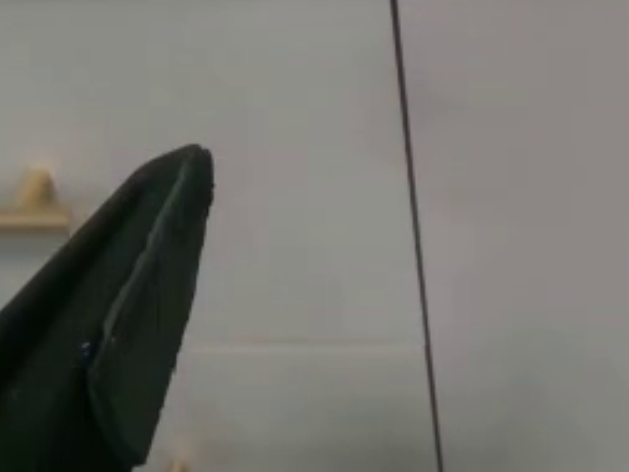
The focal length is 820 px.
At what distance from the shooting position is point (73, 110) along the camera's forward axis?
324mm

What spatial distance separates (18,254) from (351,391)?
7.03 inches

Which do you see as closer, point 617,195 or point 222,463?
point 617,195

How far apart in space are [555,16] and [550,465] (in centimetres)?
32.1

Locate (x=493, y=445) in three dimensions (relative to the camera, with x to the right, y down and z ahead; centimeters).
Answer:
(10.7, 12.5, 48.1)

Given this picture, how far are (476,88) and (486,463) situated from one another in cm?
28.7

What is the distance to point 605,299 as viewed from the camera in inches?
14.60

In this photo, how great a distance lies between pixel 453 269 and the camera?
1.206 feet

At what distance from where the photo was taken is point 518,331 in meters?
0.396

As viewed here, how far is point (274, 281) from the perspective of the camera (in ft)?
1.272

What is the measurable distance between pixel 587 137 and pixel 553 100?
24 mm

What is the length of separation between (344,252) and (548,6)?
5.91 inches

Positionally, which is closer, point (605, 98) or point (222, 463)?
point (605, 98)

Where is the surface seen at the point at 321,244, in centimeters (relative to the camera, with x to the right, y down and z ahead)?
(0.5, 0.4, 36.5)

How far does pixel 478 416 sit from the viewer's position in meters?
0.459

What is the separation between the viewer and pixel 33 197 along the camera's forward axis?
1.153 feet

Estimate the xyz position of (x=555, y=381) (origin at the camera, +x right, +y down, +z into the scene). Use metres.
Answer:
(0.129, 0.078, 0.426)

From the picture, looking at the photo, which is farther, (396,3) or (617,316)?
(617,316)

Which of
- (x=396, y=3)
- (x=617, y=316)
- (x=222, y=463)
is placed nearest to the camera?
(x=396, y=3)

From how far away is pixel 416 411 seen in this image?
1.513 feet

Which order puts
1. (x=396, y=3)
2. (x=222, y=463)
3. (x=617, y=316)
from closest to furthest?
1. (x=396, y=3)
2. (x=617, y=316)
3. (x=222, y=463)

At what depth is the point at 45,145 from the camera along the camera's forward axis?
341 mm

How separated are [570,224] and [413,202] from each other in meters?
0.068
